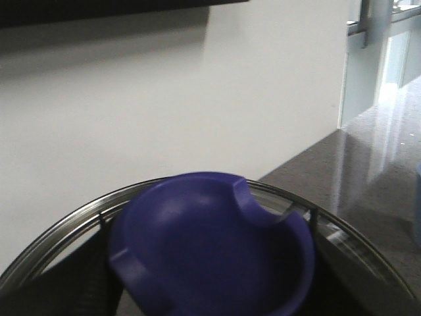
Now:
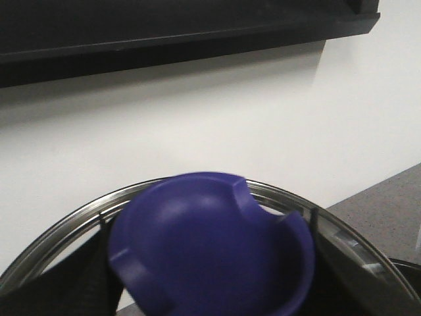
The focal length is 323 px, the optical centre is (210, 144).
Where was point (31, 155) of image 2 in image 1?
out of view
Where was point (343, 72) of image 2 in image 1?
[234, 48]
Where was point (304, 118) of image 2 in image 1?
[197, 101]
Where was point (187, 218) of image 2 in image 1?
moved
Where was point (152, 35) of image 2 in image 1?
out of view
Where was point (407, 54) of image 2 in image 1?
[298, 28]
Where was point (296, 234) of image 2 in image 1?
on the gripper
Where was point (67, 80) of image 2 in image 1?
out of view
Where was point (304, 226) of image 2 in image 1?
on the gripper
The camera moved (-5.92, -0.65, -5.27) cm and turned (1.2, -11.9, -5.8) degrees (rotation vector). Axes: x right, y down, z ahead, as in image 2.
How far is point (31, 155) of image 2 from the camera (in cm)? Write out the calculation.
In image 1: out of view, so can't triangulate
Estimated depth ≈ 30.1 cm
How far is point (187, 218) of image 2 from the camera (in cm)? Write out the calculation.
In image 1: it moved, so can't triangulate
Estimated depth ≈ 11.4 cm
